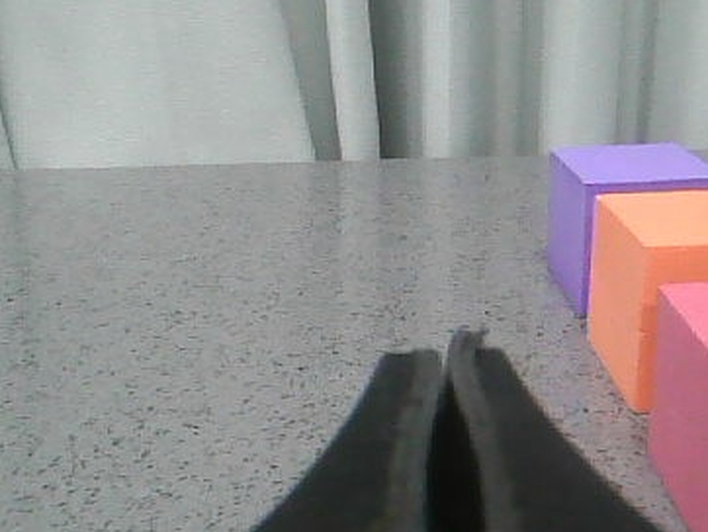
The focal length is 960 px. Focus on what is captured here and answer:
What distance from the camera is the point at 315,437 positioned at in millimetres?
323

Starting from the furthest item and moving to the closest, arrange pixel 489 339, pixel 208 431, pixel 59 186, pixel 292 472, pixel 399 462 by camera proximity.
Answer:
pixel 59 186, pixel 489 339, pixel 208 431, pixel 292 472, pixel 399 462

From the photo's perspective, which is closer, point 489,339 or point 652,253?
point 652,253

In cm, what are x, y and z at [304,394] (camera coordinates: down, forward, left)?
(4.5, 35.0, 1.7)

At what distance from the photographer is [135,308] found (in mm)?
432

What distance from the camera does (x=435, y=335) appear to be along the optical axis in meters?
0.389

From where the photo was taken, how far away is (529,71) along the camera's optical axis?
2.151ft

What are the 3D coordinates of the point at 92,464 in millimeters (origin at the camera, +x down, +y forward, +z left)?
(61, 316, 81)

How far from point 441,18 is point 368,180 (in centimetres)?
12.2

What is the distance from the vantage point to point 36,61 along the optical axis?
64.5cm

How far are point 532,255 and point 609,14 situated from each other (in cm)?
23.5

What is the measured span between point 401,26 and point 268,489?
16.59 inches

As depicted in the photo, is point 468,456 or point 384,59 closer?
point 468,456

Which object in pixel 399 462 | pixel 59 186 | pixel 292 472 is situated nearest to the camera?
pixel 399 462

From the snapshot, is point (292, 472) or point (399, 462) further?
point (292, 472)

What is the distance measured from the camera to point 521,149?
67.6cm

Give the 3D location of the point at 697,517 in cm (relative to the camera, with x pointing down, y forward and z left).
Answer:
(6.7, 25.6, -9.2)

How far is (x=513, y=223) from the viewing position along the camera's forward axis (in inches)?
20.37

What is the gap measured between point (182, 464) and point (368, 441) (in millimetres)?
228

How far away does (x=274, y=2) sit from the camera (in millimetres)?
627

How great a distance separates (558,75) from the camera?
638 mm

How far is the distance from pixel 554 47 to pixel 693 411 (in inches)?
16.68

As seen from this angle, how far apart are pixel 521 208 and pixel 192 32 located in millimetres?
252
